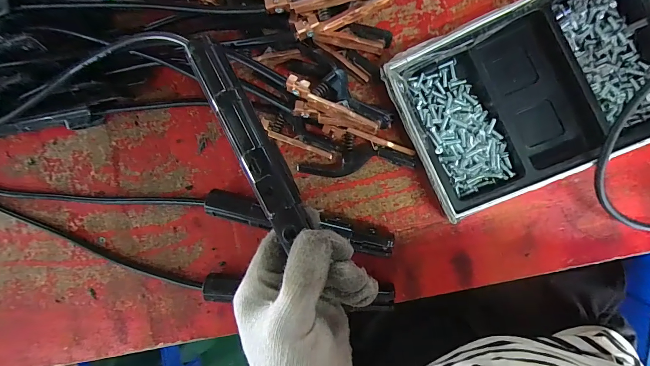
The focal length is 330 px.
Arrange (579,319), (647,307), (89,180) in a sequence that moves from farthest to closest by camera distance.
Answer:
(647,307) → (89,180) → (579,319)

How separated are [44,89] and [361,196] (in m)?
0.372

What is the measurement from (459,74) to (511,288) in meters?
0.255

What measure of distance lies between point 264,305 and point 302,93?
0.612ft

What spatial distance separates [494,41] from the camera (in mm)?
304

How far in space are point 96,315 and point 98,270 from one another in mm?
59

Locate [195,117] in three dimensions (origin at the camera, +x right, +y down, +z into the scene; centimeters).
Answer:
(-14.8, -7.4, 37.6)

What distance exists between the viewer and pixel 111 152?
40.0cm

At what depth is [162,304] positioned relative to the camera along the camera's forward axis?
38.1 cm

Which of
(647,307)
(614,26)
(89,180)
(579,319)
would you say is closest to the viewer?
(614,26)

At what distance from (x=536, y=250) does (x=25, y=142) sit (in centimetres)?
60.9

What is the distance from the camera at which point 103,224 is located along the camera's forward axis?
0.400 m

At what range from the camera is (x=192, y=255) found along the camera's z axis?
371 millimetres

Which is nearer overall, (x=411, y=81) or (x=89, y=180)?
(x=411, y=81)

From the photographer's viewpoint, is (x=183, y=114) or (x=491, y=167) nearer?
(x=491, y=167)

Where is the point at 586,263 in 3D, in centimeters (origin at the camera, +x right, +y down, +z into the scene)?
(24.5, 7.5, 31.0)

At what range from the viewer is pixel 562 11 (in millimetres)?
290

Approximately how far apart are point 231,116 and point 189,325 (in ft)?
0.837

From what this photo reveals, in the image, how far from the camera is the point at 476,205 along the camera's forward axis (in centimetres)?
29.0

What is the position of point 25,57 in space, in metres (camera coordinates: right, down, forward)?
(-0.333, -0.140, 0.367)

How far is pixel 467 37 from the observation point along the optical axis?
29.2 centimetres

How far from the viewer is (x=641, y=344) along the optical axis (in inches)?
33.18

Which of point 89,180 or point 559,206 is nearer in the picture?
point 559,206
